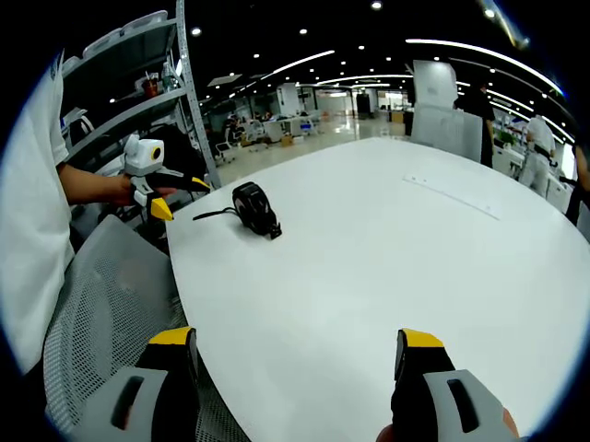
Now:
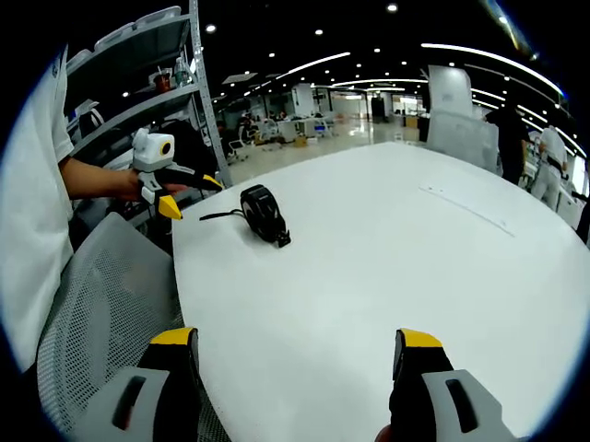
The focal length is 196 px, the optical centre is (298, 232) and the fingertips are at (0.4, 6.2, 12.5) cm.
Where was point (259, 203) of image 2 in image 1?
[251, 199]
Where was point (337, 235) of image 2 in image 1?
[326, 226]
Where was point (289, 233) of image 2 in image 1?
[280, 226]
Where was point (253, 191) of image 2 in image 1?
[245, 188]
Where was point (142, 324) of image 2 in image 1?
[144, 322]
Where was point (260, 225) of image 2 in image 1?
[252, 219]
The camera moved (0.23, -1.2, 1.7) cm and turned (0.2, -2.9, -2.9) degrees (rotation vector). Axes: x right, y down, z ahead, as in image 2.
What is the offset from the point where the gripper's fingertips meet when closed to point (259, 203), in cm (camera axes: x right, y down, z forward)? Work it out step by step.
Same point in image 1: (251, 199)
Lens distortion: small
With the camera's turn undone = (251, 199) rotated by (-0.2, 2.9, 2.9) degrees = (263, 198)
Shift in y = 198 - 203 = -5 px, too small to triangulate
Depth by eye ≈ 31.9 cm
Right of the camera ≈ -6.6 cm
Down from the camera ≈ -4.8 cm
Offset = (right, down, depth) - fingertips = (-6.6, -4.8, 31.9) - (0.4, 6.2, 12.5) = (-7.0, -11.0, 19.4) cm
Between the fingers? no
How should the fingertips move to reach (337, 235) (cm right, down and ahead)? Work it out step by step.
Same point in image 1: (326, 226)
Lens distortion: small
With the camera's turn undone = (326, 226) rotated by (-0.2, 2.9, 2.9) degrees = (336, 228)
Shift in y = 228 - 235 = -7 px, too small to triangulate
Depth by eye ≈ 30.6 cm
Right of the camera = (x - centre x) × depth / focal length = (337 - 298) × 30.6 / 196 = 6.1 cm
Down from the camera = (y - centre y) × depth / focal length = (235 - 232) × 30.6 / 196 = 0.5 cm
Offset = (right, down, depth) - fingertips = (6.1, 0.5, 30.6) - (0.4, 6.2, 12.5) = (5.7, -5.7, 18.1) cm
Between the fingers? no
